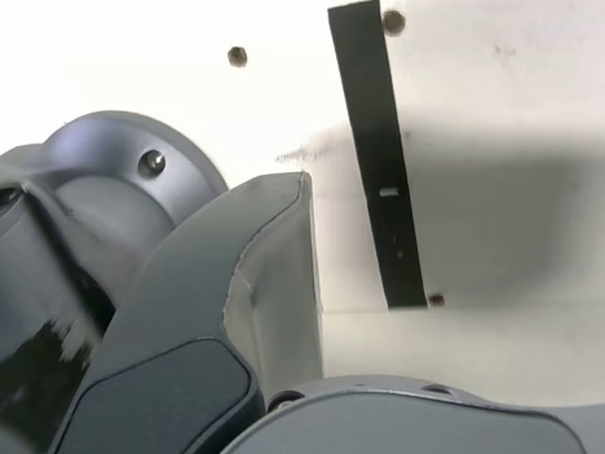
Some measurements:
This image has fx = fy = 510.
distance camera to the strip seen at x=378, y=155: 220 millimeters
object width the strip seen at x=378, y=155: 20 millimeters
